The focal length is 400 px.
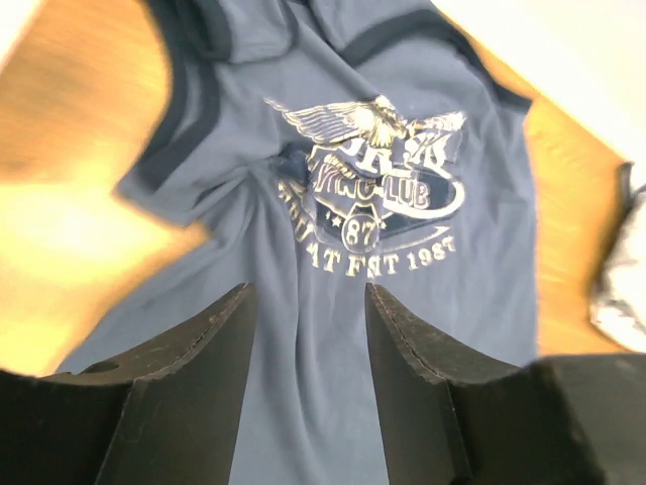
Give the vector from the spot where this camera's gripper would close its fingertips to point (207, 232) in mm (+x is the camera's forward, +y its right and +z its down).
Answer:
(153, -85, -28)

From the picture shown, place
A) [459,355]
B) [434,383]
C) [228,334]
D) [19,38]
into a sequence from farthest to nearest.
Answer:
[19,38] → [228,334] → [459,355] → [434,383]

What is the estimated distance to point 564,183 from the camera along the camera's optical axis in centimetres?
49.3

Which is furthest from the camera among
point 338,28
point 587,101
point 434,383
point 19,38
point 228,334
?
point 587,101

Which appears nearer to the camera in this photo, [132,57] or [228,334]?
[228,334]

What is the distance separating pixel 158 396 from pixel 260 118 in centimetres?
29.3

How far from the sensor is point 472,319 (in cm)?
41.6

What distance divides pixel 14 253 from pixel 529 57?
1.749 feet

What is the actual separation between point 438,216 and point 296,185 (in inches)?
6.15

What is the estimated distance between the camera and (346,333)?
0.351 metres

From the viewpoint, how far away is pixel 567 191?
19.45 inches

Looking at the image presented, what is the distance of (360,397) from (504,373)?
0.311m

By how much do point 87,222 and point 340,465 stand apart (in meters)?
0.282

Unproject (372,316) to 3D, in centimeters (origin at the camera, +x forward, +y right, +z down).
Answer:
(12.4, 1.5, 2.2)

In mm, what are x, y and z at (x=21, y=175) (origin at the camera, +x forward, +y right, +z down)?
(253, -197, -47)

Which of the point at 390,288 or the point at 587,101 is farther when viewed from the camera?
the point at 587,101

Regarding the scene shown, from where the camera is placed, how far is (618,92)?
1.530 feet

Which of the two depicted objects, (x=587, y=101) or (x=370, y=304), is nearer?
(x=370, y=304)

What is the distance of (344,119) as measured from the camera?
1.174 feet

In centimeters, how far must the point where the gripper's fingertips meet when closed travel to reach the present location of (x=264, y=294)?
17.7

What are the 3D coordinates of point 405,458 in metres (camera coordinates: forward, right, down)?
(0.079, 0.016, 0.042)

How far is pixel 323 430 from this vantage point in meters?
0.338

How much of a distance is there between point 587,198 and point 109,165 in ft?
1.802

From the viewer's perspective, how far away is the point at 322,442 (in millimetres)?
337

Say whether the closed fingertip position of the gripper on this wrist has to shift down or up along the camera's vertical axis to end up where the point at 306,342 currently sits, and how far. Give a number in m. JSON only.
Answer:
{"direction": "down", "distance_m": 0.063}

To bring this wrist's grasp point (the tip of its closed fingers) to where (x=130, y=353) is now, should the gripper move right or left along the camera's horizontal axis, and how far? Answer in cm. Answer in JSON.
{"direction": "left", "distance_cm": 3.6}

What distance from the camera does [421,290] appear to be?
388 mm
